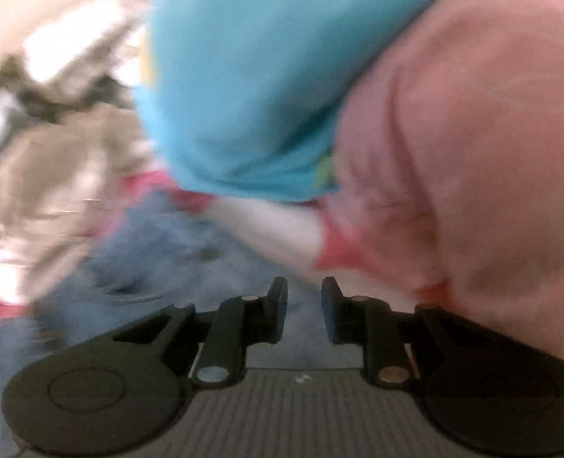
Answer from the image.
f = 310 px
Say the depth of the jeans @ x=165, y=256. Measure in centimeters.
19.7 centimeters.

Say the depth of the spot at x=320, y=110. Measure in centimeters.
13.7 centimeters.

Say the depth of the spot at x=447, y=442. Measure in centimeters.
3.6 centimeters.

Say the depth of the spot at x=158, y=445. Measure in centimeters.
3.8 centimeters.

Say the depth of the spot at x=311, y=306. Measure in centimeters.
16.2 centimeters.

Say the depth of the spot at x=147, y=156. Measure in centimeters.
29.6 centimeters.

